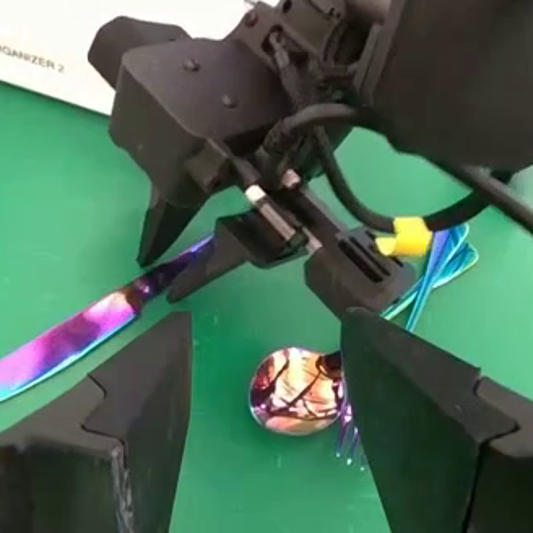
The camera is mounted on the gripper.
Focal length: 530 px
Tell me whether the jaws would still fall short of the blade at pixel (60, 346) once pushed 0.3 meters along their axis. Nope.
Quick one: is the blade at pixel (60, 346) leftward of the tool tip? Yep.
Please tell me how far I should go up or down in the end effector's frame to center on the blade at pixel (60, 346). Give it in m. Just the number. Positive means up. -0.083
